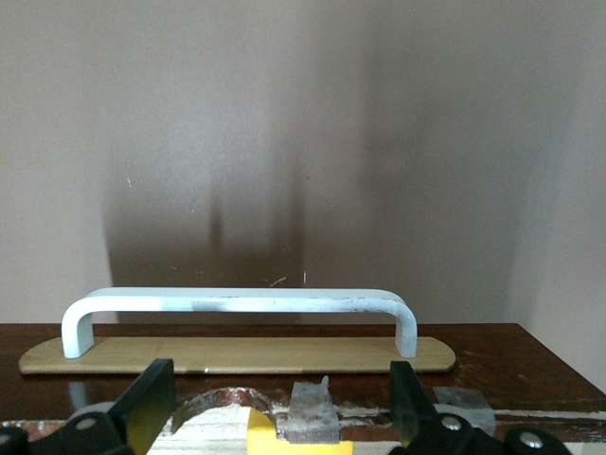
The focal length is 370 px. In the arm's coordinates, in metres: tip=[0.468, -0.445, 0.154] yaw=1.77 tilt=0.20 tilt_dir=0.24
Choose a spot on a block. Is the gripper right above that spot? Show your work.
Block: pixel (261, 434)
Where the gripper would land: (292, 250)
Offset right in the image ≈ -0.008 m
Offset up in the image ≈ -0.021 m
Image right, in the arm's axes = (cos(yaw), sin(yaw)) = (cos(1.77), sin(1.77)) = (-0.198, 0.980)
Image up, in the arm's axes = (-sin(yaw), cos(yaw)) = (-0.980, -0.198)
Move = offset right × image right + offset up × image up = -0.008 × (-0.198, 0.980) + (-0.021) × (-0.980, -0.198) = (0.022, -0.004) m
Goal = tip + move = (0.468, -0.445) + (0.022, -0.004) = (0.490, -0.449) m
Length of the move = √(0.022² + (-0.004)²) = 0.022 m
Lined up (within 0.02 m)? 0.022 ≥ 0.02, so no
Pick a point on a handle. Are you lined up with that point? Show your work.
Handle: pixel (236, 300)
Where the gripper would land: (292, 250)
Offset right in the image ≈ -0.025 m
Offset up in the image ≈ 0.019 m (measured parallel to the ground, though from here the point appears below the landing spot)
Image right, in the arm's axes = (cos(yaw), sin(yaw)) = (cos(1.77), sin(1.77)) = (-0.198, 0.980)
Image up, in the arm's axes = (-sin(yaw), cos(yaw)) = (-0.980, -0.198)
Move = offset right × image right + offset up × image up = -0.025 × (-0.198, 0.980) + 0.019 × (-0.980, -0.198) = (-0.014, -0.028) m
Goal = tip + move = (0.468, -0.445) + (-0.014, -0.028) = (0.454, -0.473) m
Length of the move = √((-0.014)² + (-0.028)²) = 0.031 m
Lined up (within 0.02 m)? 0.031 ≥ 0.02, so no
